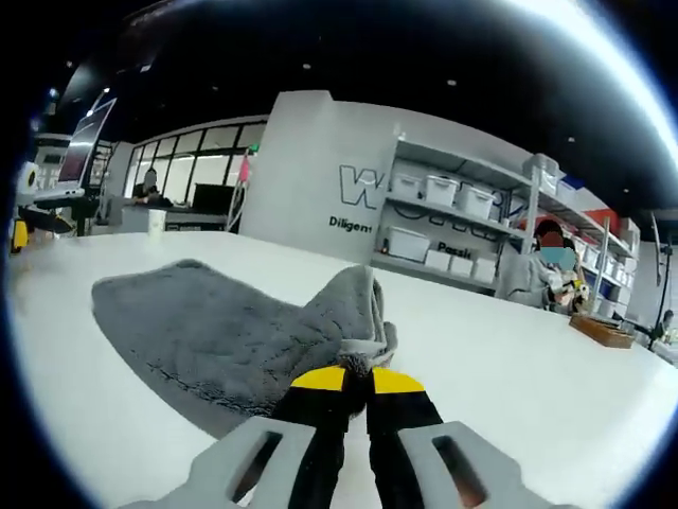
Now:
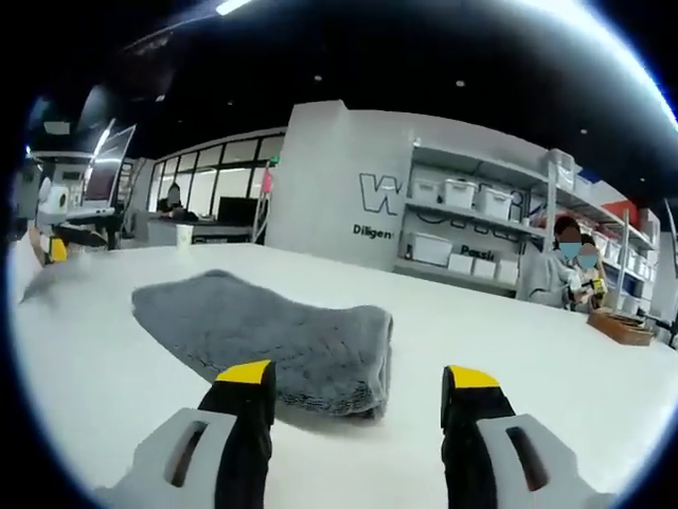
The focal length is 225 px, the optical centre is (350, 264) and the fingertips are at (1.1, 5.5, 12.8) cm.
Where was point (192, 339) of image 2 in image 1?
[155, 344]
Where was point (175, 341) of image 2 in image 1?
[132, 346]
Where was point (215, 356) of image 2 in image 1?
[182, 367]
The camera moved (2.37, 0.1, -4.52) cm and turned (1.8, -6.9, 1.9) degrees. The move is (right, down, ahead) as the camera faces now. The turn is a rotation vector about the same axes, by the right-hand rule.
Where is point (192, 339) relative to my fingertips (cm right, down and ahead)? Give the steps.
In image 1: (155, 344)
Lens distortion: too large to triangulate
Depth by eye ≈ 18.3 cm
Right of the camera ≈ -16.6 cm
Down from the camera ≈ 7.9 cm
From the fingertips = (right, down, depth) - fingertips = (-16.6, 7.9, 18.3) - (1.1, 5.5, 12.8) = (-17.7, 2.4, 5.5) cm
Between the fingers? no
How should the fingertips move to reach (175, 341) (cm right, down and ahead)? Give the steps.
In image 1: (132, 346)
Lens distortion: too large to triangulate
Depth by eye ≈ 17.2 cm
Right of the camera ≈ -18.4 cm
Down from the camera ≈ 8.1 cm
From the fingertips = (right, down, depth) - fingertips = (-18.4, 8.1, 17.2) - (1.1, 5.5, 12.8) = (-19.5, 2.6, 4.4) cm
Between the fingers? no
